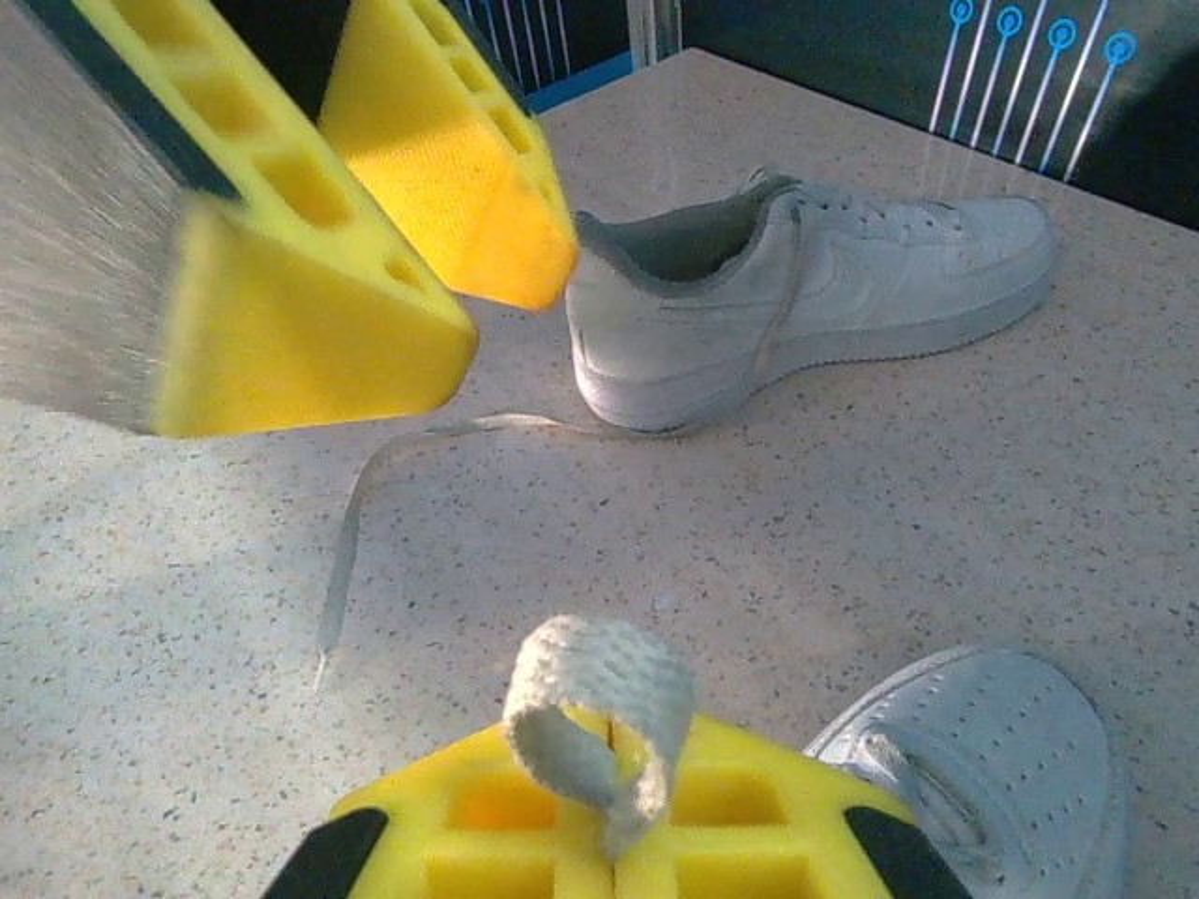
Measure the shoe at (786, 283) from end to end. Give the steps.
Actual span ≈ 26.7 cm
Edges: (571, 334), (1047, 223)
Apparent span = √((1047 − 571)² + (334 − 223)²) = 489 px
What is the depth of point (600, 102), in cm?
66.8
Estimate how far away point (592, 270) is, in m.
0.329
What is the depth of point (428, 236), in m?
0.143
